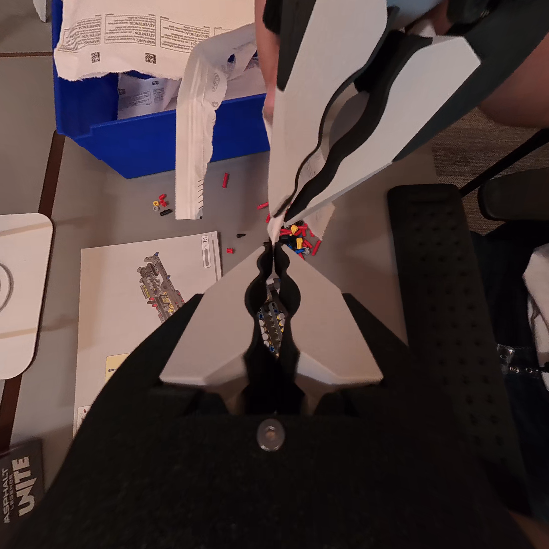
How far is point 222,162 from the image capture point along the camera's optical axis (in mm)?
358

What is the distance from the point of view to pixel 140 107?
368mm

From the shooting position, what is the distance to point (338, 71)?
3.34 inches

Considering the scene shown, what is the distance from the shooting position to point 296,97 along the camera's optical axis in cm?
9.1

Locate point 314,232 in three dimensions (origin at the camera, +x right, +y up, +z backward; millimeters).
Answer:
(57, 60, -326)

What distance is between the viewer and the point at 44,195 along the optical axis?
0.346 m

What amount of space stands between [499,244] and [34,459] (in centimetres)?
77.0

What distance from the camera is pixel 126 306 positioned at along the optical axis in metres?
0.309

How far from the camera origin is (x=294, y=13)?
7.5 cm

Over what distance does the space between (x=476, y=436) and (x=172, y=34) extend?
1.840 ft

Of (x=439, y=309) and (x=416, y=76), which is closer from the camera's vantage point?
(x=416, y=76)

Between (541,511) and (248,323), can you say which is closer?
(248,323)

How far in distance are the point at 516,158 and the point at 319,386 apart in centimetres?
85.8

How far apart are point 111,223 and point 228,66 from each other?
26.7 centimetres

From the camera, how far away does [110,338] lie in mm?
300

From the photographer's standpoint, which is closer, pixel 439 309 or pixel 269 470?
pixel 269 470

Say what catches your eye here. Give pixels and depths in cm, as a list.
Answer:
- small white paper bag [276,231]: 14.4 cm
- instruction booklet [148,282]: 31.6 cm
- blue bin [148,139]: 28.5 cm

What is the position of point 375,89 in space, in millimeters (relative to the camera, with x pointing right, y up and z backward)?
(43, 79, -98)
